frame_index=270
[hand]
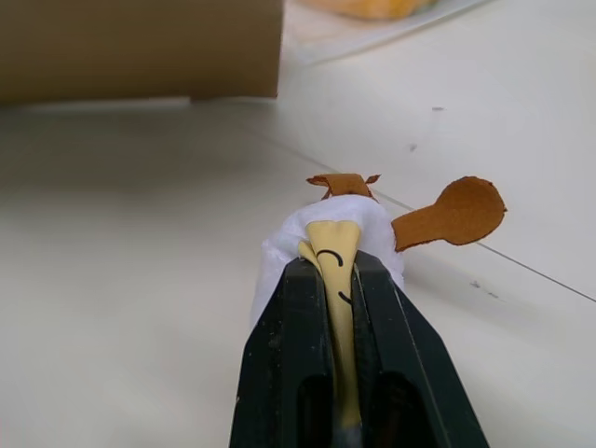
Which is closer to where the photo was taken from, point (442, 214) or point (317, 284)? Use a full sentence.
Measured from the camera, the closer of point (442, 214) and point (317, 284) is point (317, 284).
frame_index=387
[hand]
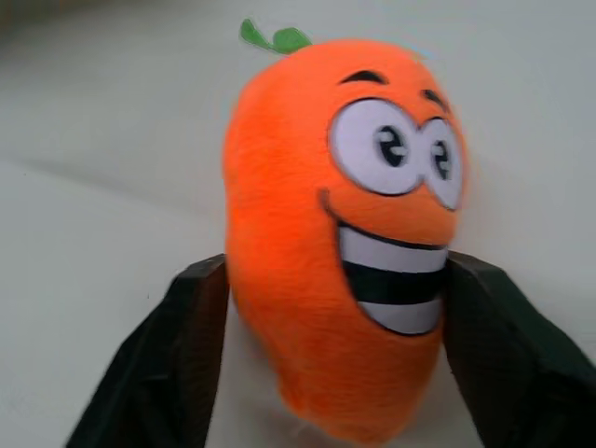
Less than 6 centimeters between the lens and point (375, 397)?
no
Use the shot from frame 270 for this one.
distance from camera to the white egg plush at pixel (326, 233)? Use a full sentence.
The white egg plush at pixel (326, 233) has a depth from the camera of 9.3 centimeters.
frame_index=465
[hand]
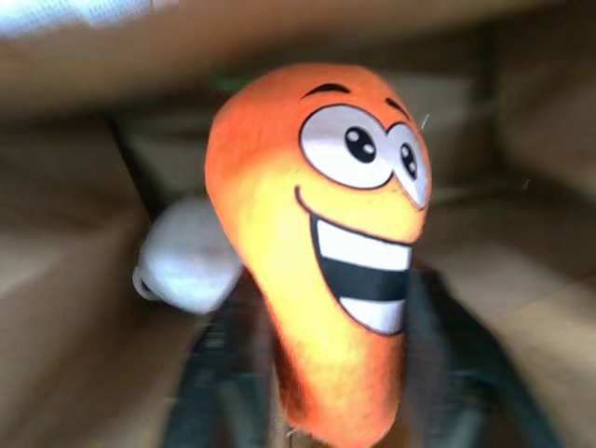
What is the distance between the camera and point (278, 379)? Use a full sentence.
The distance between the lens and point (278, 379) is 8.1 centimeters.
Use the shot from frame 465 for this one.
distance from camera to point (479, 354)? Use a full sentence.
The camera sees point (479, 354) at a depth of 6.3 centimeters.
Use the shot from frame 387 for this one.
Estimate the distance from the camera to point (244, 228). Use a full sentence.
The depth at point (244, 228) is 8.4 centimeters.
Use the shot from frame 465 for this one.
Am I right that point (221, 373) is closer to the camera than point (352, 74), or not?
yes
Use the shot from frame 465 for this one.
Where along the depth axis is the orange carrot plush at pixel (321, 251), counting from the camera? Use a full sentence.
From the look of it, the orange carrot plush at pixel (321, 251) is 6.7 centimeters from the camera.
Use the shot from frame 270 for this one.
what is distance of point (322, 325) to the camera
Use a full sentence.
The distance from the camera to point (322, 325) is 6.5 centimeters.
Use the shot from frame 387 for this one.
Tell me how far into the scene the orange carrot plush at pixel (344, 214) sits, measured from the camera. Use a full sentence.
The orange carrot plush at pixel (344, 214) lies at roughly 7.6 centimeters from the camera.
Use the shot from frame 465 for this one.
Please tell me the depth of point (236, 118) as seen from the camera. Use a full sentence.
From the look of it, point (236, 118) is 7.8 centimeters from the camera.
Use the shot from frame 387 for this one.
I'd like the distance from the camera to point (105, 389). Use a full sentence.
Along the camera's viewing axis, point (105, 389) is 6.2 centimeters out.
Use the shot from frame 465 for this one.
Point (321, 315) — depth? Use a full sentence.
From the lens, point (321, 315) is about 6.9 centimeters away.
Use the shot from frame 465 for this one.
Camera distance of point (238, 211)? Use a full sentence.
Relative to the camera, point (238, 211) sits at a depth of 7.8 centimeters.
